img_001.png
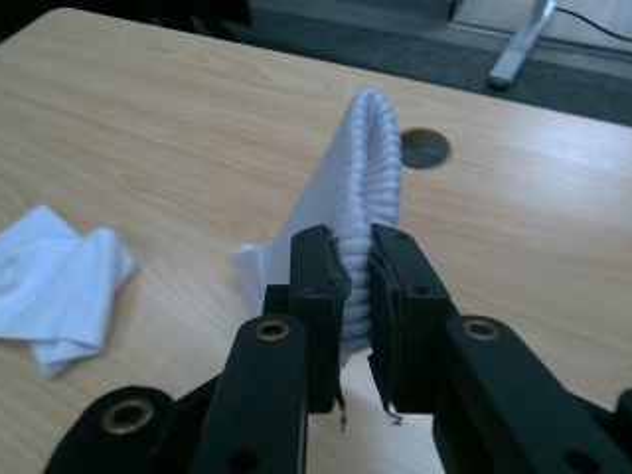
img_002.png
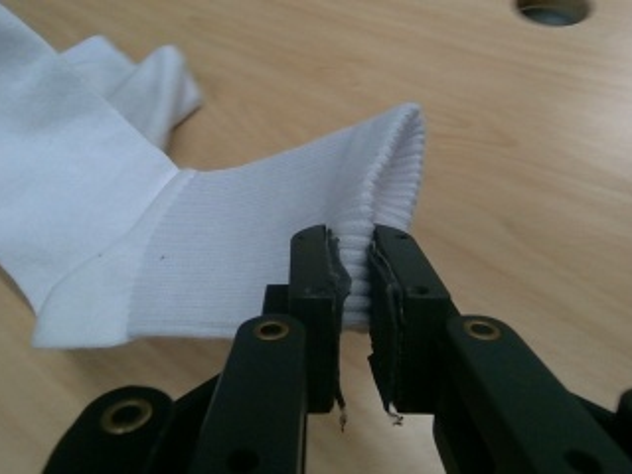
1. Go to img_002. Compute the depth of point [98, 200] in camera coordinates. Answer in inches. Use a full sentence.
Relative to the camera, point [98, 200] sits at a depth of 7.2 inches.
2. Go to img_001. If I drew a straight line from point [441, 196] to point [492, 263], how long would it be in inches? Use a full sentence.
The distance from point [441, 196] to point [492, 263] is 2.6 inches.
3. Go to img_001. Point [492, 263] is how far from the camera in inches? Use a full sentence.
The estimated depth of point [492, 263] from the camera is 11.6 inches.
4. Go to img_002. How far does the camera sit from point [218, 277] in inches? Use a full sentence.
From the lens, point [218, 277] is about 5.3 inches away.
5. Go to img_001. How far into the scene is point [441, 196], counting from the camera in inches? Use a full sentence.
Point [441, 196] has a depth from the camera of 13.0 inches.
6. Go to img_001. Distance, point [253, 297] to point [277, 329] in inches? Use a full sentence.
Taking depth into account, point [253, 297] and point [277, 329] are 8.7 inches apart.
